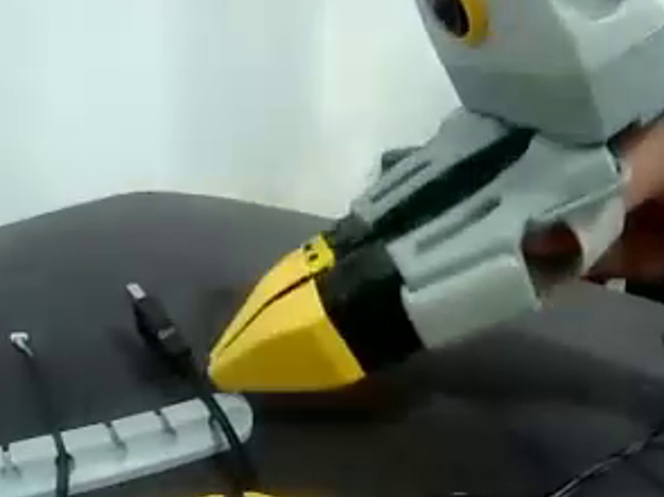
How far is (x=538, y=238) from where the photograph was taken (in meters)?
0.114

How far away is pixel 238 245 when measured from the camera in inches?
13.40

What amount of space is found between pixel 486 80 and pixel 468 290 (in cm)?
6.7

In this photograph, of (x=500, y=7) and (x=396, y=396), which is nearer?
(x=500, y=7)

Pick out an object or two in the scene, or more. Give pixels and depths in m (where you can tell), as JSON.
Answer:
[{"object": "rack", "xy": [98, 452], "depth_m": 0.119}, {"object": "black wire", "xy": [224, 432]}]

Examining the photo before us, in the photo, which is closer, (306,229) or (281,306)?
(281,306)

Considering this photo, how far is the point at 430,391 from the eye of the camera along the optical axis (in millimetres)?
188

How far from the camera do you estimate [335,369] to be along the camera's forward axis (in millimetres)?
132

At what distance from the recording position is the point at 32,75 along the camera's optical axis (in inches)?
12.77

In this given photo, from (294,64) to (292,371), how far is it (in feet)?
2.061

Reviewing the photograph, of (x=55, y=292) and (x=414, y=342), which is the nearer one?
(x=414, y=342)

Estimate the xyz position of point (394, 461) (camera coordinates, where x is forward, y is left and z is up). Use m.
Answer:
(0.146, -0.023, -0.069)

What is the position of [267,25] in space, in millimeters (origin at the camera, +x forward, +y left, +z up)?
(605, 76, 307)

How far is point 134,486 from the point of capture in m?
0.119

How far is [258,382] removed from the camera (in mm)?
140

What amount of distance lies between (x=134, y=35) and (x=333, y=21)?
43.1 centimetres

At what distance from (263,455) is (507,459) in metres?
0.086

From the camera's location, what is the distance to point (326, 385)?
0.135m
